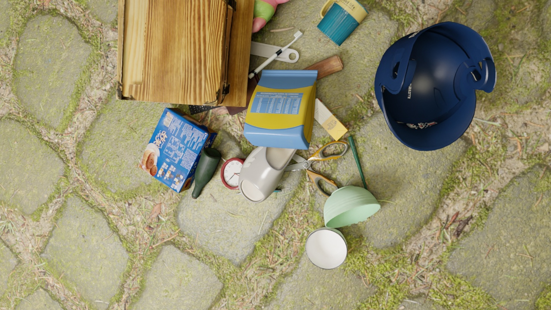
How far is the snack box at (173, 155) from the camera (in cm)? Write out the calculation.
Edges: (192, 118), (160, 181)
True span ~ 21.0 cm
Span in the image = sqrt((192 - 160)**2 + (181 - 118)**2) = 71 px
Focal length ~ 390 px
Distance from the camera = focal length * true span / span in the image = 390 * 21.0 / 71 = 115.4 cm
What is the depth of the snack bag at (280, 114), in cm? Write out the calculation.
Edges: (280, 70), (280, 148)
True span ~ 19.9 cm
Span in the image = 148 - 70 = 78 px
Distance from the camera = focal length * true span / span in the image = 390 * 19.9 / 78 = 99.5 cm
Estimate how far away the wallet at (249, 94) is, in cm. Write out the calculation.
Edges: (261, 73), (228, 113)
True span ~ 14.1 cm
Span in the image = sqrt((261 - 228)**2 + (113 - 73)**2) = 52 px
Distance from the camera = focal length * true span / span in the image = 390 * 14.1 / 52 = 105.8 cm
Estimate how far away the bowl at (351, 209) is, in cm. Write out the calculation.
Edges: (323, 219), (380, 204)
True span ~ 15.1 cm
Span in the image = sqrt((380 - 323)**2 + (219 - 204)**2) = 59 px
Distance from the camera = focal length * true span / span in the image = 390 * 15.1 / 59 = 99.8 cm
